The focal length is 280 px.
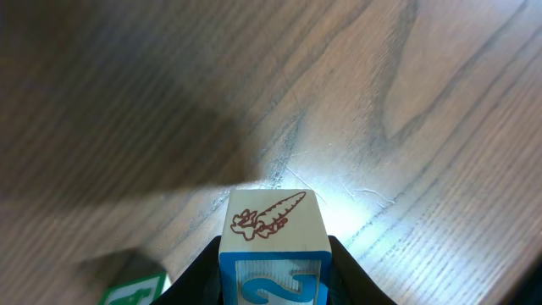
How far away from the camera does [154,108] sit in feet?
0.397

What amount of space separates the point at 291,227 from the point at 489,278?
189 mm

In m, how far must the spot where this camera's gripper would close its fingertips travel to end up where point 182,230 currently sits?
0.058

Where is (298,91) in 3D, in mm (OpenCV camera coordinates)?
(12, -30, 133)

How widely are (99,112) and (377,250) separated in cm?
16.0

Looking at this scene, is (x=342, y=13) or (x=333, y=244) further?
(x=342, y=13)

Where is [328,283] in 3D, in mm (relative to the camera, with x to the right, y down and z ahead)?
(15, 36, 75)

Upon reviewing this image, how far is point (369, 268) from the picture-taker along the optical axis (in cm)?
16.2

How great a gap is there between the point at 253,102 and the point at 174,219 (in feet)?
0.220

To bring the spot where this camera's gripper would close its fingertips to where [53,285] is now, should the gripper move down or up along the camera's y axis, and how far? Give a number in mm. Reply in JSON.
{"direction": "down", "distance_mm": 28}

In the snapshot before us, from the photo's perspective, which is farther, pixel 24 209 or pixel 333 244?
pixel 24 209

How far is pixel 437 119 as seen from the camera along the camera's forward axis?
0.153m

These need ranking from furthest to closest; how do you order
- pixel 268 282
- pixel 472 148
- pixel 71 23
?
pixel 472 148
pixel 71 23
pixel 268 282

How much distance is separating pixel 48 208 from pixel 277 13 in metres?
0.133

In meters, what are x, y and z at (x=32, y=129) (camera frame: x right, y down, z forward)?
(-0.099, -0.010, 0.112)

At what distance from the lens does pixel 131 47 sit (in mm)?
115

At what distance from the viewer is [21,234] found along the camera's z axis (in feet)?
0.389

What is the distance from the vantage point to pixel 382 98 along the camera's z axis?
0.143m

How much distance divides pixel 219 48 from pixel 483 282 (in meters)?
0.222

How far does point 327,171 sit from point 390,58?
0.219 feet

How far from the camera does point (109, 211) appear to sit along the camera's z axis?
0.125 metres

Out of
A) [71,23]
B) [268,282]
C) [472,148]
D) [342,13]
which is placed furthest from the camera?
[472,148]

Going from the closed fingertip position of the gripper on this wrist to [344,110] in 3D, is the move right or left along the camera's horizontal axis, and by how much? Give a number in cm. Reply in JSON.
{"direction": "right", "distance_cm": 3.7}

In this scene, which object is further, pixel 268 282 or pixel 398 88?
pixel 398 88

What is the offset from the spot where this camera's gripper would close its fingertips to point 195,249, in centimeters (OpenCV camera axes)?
(-3.8, 1.5, 4.1)

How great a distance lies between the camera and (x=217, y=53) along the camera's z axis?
0.401ft

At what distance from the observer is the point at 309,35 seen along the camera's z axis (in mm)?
129
